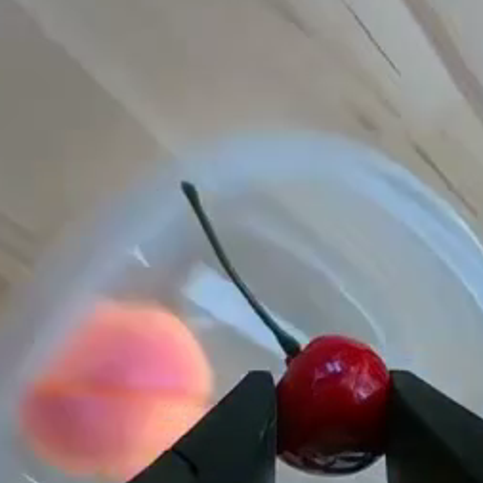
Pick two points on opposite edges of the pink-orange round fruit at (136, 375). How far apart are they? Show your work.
Real size: about 6.8 cm
Edges: (56, 466), (183, 323)
Apparent size = sqrt((183 - 56)^2 + (466 - 323)^2) = 191 px
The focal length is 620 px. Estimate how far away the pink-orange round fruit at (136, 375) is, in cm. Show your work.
Depth = focal length * real size / apparent size = 620 * 6.8 / 191 = 22.1 cm
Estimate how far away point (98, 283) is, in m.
0.202
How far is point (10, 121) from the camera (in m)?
0.177
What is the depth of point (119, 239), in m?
0.200
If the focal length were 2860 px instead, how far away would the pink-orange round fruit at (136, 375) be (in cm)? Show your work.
Depth = focal length * real size / apparent size = 2860 * 6.8 / 191 = 101.8 cm
